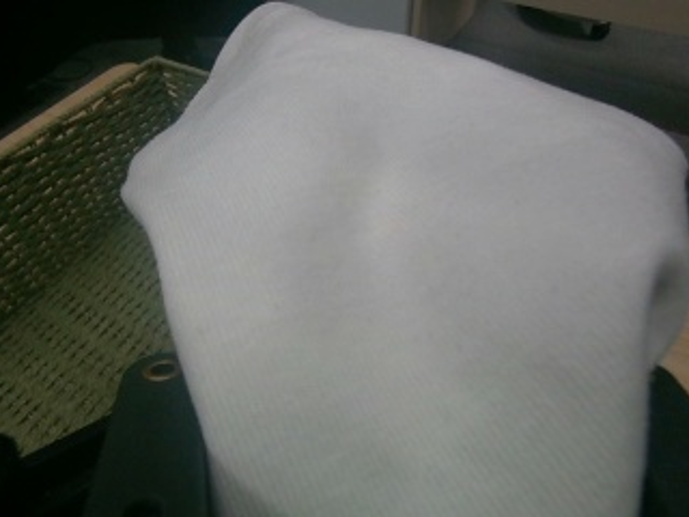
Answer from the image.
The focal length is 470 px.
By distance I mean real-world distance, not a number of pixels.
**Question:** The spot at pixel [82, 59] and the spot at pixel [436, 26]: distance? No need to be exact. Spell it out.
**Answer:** One hundred twenty-six centimetres.

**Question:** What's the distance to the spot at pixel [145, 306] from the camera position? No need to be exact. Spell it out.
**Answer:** Thirty-seven centimetres.

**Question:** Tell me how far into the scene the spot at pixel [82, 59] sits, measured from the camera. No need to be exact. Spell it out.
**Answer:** One hundred sixty-five centimetres.

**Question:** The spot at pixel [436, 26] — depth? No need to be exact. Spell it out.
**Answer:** One hundred fifty-seven centimetres.

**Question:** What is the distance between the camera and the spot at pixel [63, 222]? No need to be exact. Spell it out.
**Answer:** Thirty-eight centimetres.

